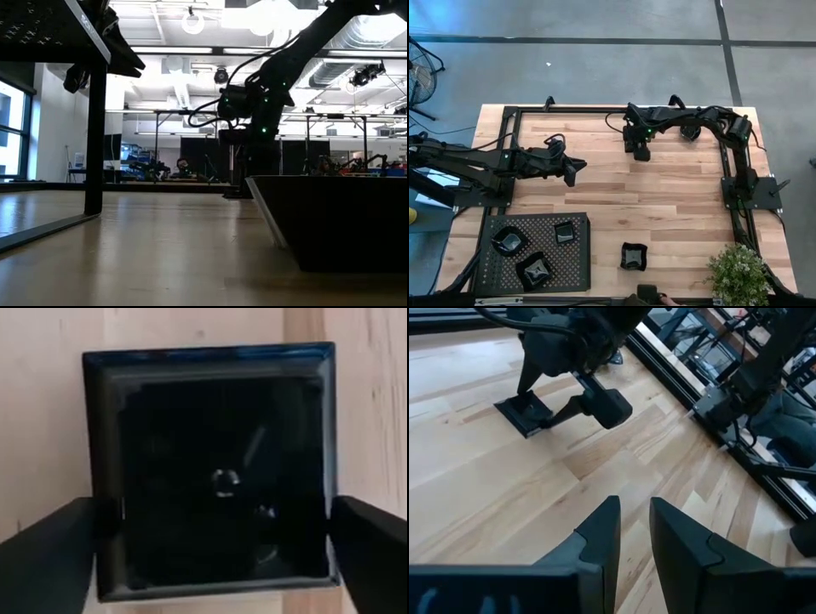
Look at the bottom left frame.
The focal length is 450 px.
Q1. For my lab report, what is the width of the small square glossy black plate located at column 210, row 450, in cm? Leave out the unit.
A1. 5.5

